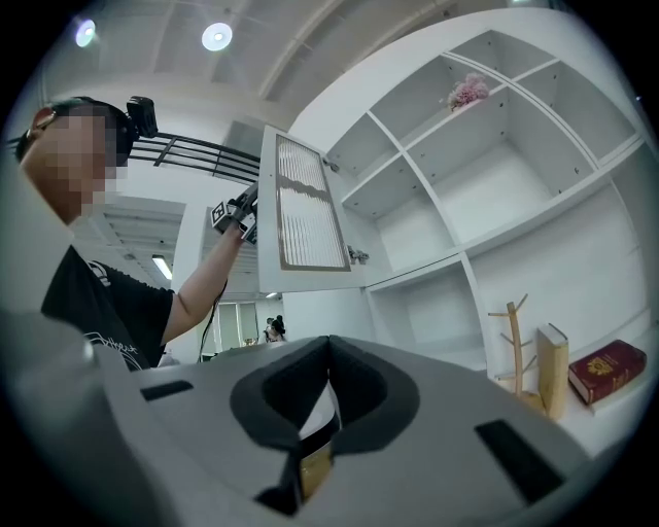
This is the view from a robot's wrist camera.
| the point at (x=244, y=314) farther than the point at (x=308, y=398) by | 223.6 inches |
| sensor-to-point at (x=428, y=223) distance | 20.7 inches |
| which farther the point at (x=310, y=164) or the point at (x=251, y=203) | the point at (x=310, y=164) |
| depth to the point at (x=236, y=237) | 14.5 inches |
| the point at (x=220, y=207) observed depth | 14.3 inches |
